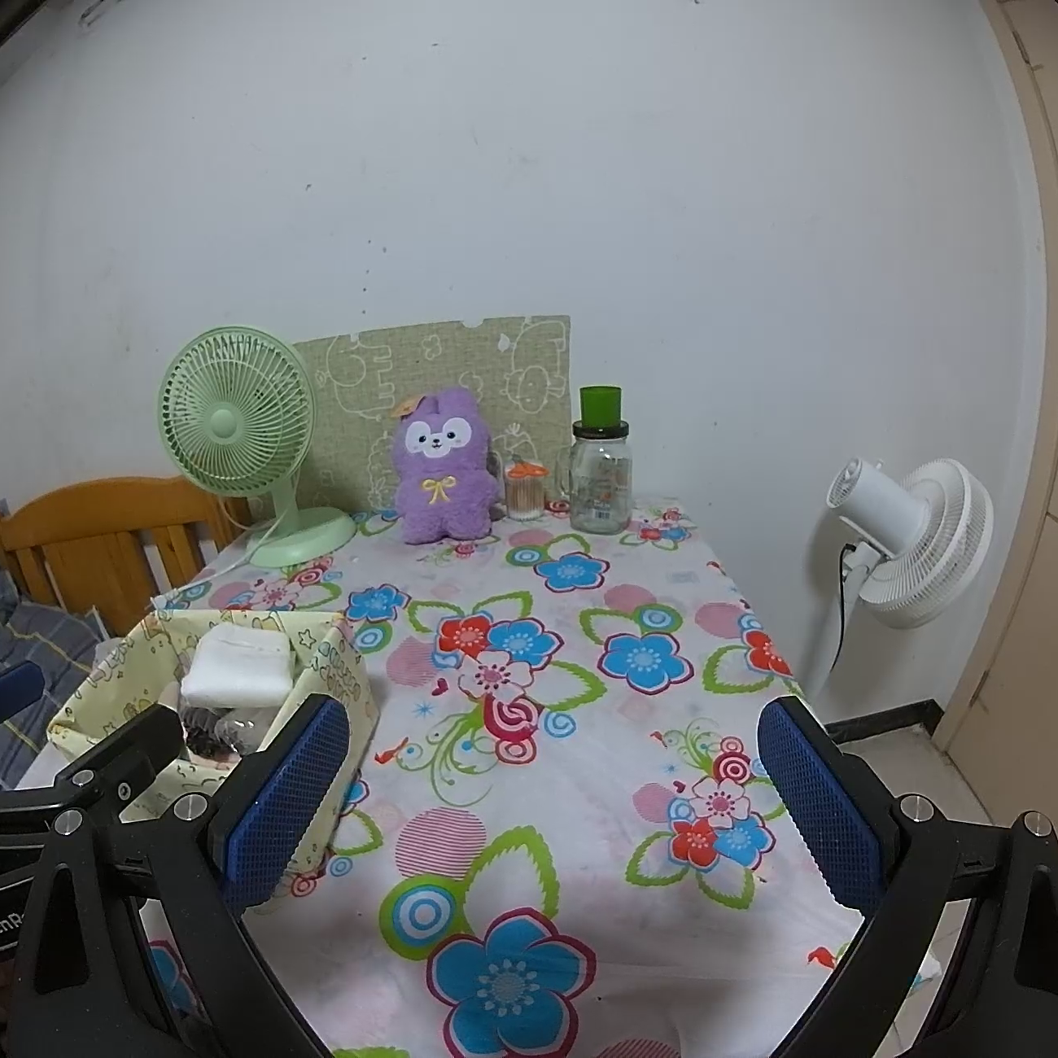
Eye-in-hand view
Sweeping the green desk fan at x=237, y=402 away from the white fan at x=929, y=526 means moving it which way in the image, right or left?
left
Claim one: the purple plush toy at x=440, y=442 sits left of the green desk fan at x=237, y=402. Claim two: the purple plush toy at x=440, y=442 sits right of the green desk fan at x=237, y=402. Which claim is true, the second claim or the first claim?
the second claim
